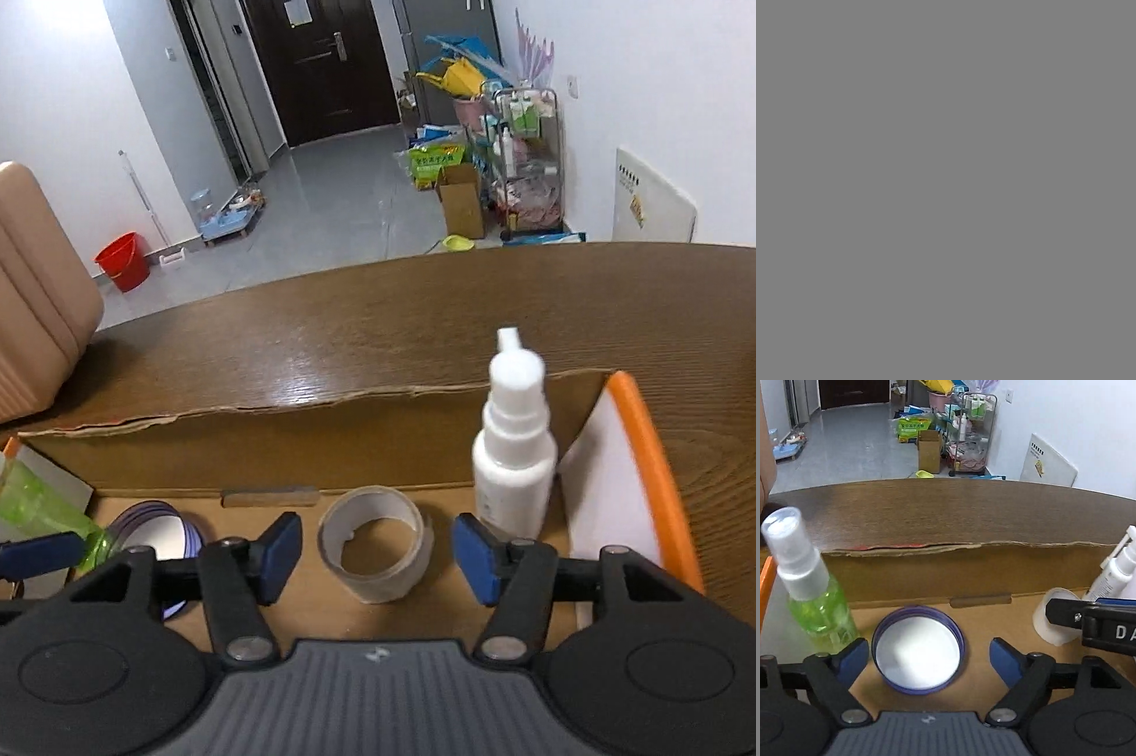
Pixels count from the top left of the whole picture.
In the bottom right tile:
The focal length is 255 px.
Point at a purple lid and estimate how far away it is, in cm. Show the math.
Position in the image: (919, 653)
Edge pixels: (878, 670), (960, 629)
Apparent size = sqrt((960 - 878)**2 + (670 - 629)**2) = 92 px
Real size ~ 6.9 cm
Depth = focal length * real size / apparent size = 255 * 6.9 / 92 = 19.1 cm
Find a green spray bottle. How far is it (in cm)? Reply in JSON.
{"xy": [816, 604], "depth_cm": 11.6}
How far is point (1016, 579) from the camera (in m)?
0.209
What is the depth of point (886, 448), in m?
2.169
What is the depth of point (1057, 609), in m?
0.163
